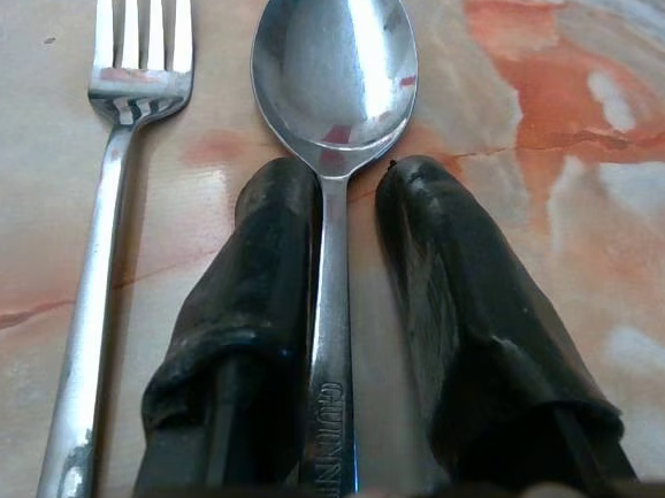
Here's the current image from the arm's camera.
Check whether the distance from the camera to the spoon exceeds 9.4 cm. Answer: Yes
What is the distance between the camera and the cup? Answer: I don't see any cup in this image.
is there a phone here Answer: No
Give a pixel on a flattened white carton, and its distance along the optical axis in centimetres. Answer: I don't see a flattened white carton.
